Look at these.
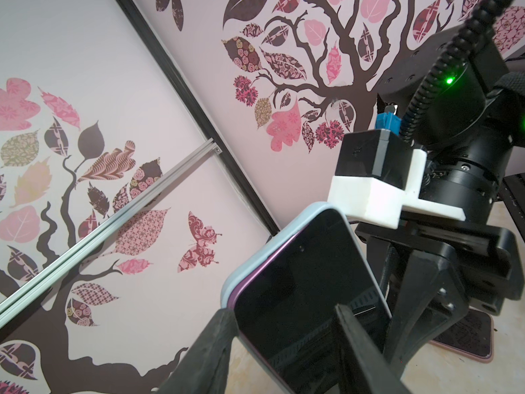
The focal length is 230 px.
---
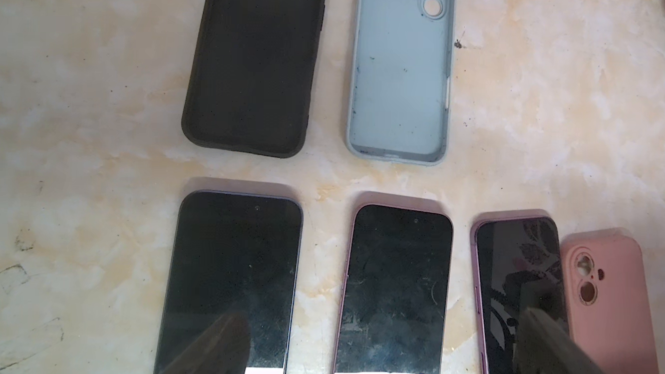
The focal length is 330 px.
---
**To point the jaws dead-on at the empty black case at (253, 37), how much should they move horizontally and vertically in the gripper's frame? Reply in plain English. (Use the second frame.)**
Correction is 8cm to the left and 5cm up.

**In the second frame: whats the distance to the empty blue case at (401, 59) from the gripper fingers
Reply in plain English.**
Roughly 19cm.

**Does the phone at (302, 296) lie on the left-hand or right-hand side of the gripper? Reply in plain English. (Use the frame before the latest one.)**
Confirmed: right.

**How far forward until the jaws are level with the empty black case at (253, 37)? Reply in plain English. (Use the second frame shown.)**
About 17cm.

